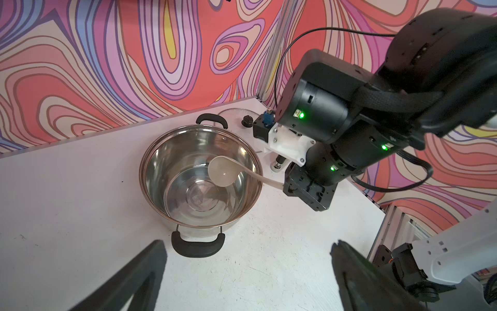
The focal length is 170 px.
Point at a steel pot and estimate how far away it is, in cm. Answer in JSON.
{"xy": [201, 207], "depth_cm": 44.0}
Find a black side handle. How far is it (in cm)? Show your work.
Pixel: (209, 117)
Endpoints: (197, 117), (226, 122)
Span in the image = √((226 − 197)² + (122 − 117)²) = 29 px
Physical span ≈ 8.0 cm
Depth = focal length × physical span ÷ span in the image = 170 × 8.0 ÷ 29 = 46.9 cm
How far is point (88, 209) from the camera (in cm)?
37.4
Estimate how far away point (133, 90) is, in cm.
52.8
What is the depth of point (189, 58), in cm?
58.8
